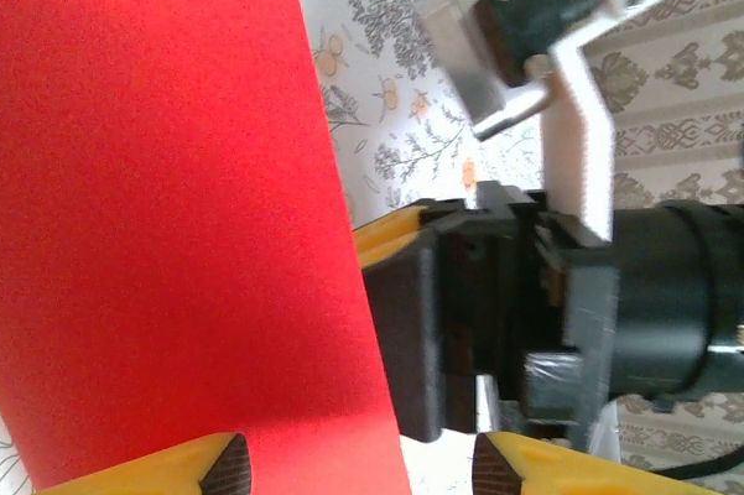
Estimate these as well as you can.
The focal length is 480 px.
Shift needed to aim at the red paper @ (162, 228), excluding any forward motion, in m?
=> left: 0.037, up: 0.041
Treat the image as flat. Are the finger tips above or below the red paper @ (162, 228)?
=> below
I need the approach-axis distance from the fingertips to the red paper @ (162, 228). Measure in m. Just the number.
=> 0.014
